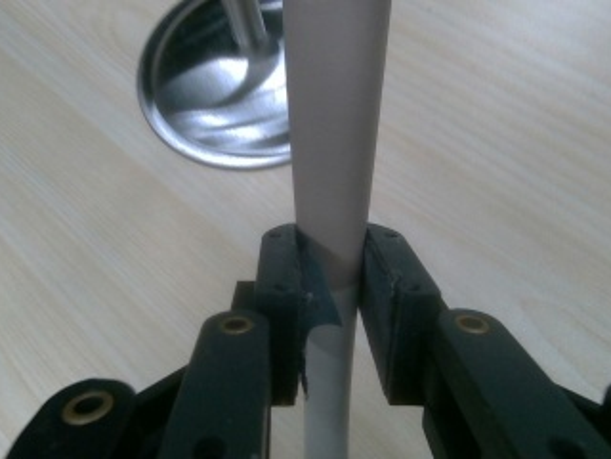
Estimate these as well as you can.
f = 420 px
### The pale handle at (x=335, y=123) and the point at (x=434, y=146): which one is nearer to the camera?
the pale handle at (x=335, y=123)

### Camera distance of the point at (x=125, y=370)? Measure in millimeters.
195 mm

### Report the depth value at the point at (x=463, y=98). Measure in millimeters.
230 mm

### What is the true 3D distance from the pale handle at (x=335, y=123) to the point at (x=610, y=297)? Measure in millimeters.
185 mm

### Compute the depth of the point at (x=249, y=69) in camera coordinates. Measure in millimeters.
238 mm

